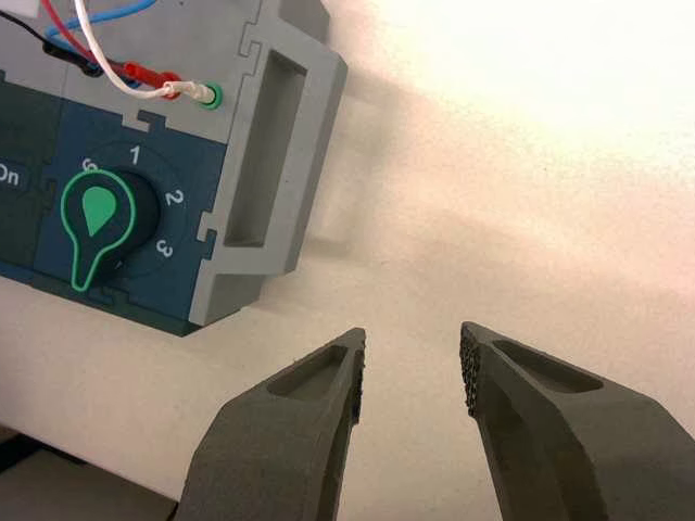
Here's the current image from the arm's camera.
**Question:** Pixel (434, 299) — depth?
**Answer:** Roughly 32.3 cm from the viewpoint.

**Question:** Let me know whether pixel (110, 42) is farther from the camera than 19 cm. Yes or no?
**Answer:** yes

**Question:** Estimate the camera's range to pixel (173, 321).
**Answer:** Depth: 27.0 cm.

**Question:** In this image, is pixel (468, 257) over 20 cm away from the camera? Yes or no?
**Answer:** yes

